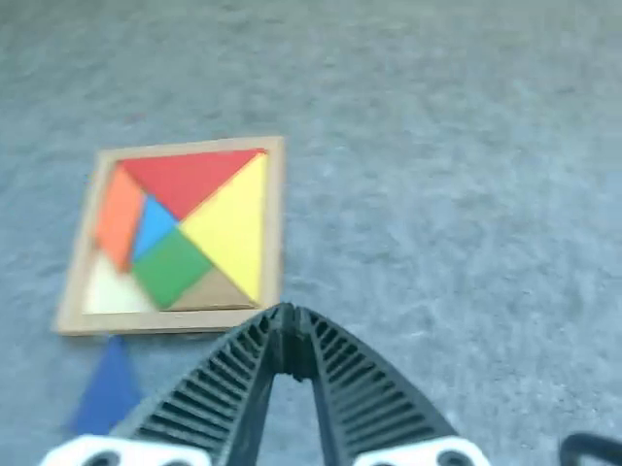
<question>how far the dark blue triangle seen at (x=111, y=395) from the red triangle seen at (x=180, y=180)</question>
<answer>12.3 centimeters</answer>
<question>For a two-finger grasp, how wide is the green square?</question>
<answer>3.4 centimeters</answer>
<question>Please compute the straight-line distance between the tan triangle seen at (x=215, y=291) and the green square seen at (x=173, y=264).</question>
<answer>3.0 centimeters</answer>
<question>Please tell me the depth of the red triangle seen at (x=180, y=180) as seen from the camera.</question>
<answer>26.5 centimeters</answer>
